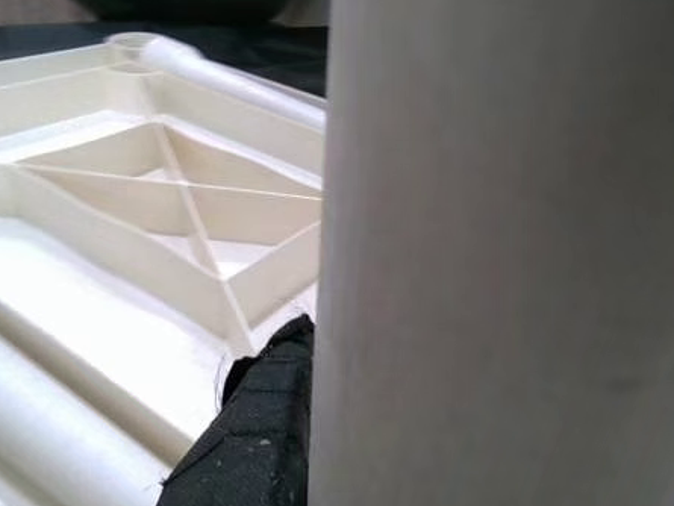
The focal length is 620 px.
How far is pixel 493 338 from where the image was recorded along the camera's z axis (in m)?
0.054

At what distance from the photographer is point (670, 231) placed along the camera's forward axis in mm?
48

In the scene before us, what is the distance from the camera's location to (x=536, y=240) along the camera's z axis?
0.165ft

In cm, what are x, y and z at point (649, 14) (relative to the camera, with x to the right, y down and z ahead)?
(2.3, -1.7, 4.4)

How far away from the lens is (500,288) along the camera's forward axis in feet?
0.172

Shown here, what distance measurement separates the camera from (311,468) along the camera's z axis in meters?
0.060

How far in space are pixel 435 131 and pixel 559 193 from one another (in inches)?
0.44

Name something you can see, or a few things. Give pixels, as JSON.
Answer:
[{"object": "white leg", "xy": [547, 271]}]

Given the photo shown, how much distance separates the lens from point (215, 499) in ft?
0.196

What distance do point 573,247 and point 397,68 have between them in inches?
0.81

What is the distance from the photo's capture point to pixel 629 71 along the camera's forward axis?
45 millimetres

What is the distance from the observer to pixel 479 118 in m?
0.049

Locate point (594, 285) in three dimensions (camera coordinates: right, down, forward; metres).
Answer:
(0.022, 0.003, 0.050)
